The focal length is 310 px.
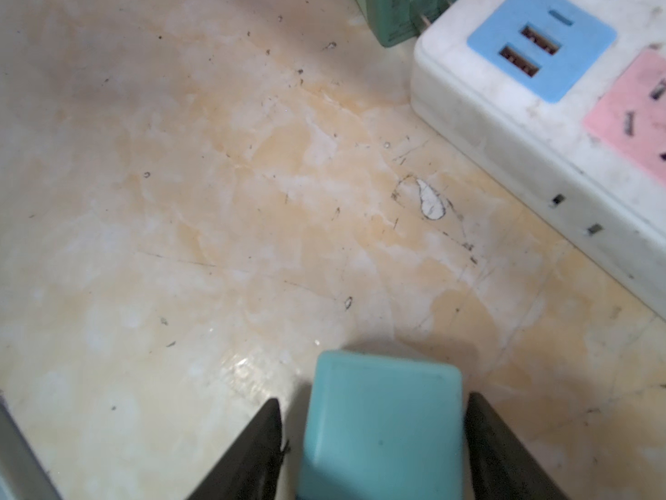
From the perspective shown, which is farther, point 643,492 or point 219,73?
point 219,73

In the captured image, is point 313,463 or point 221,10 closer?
point 313,463

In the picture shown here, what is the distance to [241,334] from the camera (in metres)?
0.12

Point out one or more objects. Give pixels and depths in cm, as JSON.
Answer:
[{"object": "teal plastic cube plug", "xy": [383, 431], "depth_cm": 7.6}]

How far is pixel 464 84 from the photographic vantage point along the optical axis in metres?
0.09

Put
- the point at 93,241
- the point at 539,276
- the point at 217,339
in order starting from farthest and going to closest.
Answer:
the point at 93,241 > the point at 217,339 > the point at 539,276

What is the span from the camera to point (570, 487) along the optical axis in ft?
0.28

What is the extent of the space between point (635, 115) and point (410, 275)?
0.258ft

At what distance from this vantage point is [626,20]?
8.2cm

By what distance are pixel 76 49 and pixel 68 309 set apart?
127 mm

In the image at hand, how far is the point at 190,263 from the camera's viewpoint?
129 millimetres

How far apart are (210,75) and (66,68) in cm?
8.0

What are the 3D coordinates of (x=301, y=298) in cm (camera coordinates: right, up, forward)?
(-1.1, -1.7, 11.6)

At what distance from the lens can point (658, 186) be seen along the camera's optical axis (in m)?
0.07

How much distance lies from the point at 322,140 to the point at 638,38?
0.11 m

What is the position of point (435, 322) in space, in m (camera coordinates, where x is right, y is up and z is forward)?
(0.036, -0.023, 0.103)

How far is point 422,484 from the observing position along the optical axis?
0.233ft

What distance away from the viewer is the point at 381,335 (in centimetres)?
10.6
